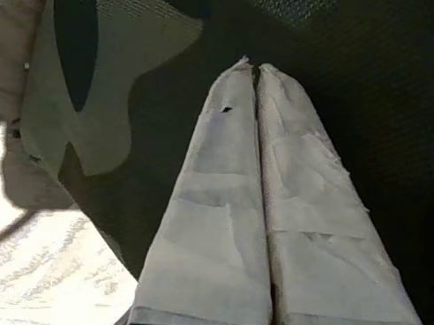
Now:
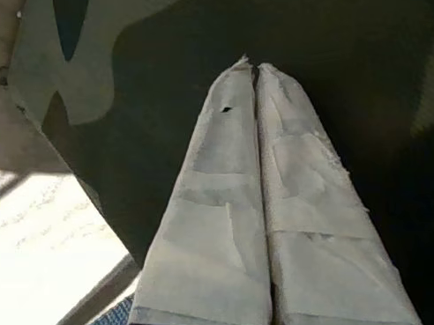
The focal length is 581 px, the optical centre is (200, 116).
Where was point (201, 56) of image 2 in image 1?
hidden
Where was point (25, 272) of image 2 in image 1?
[37, 322]
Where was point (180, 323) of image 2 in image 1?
on the gripper
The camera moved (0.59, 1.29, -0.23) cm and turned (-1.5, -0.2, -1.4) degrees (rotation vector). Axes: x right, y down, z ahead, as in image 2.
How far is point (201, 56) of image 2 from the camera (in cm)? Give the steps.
In image 1: hidden, so can't triangulate
Depth by eye ≈ 15.4 cm
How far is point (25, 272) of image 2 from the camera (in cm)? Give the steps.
In image 1: (37, 322)
Lens distortion: small
With the camera's turn undone = (37, 322) rotated by (1.5, 0.2, 1.4) degrees = (36, 301)
Shift in y = 301 − 272 = 29 px
Pixels from centre = 301 − 116 = 185 px
Depth = (focal length × move down − pixels from centre × move ahead) ÷ shift = (581 × 1.29 − 185 × (-0.23)) ÷ 29 = (749.49 − (-42.55)) ÷ 29 = 792.04 ÷ 29 = 27.3 cm
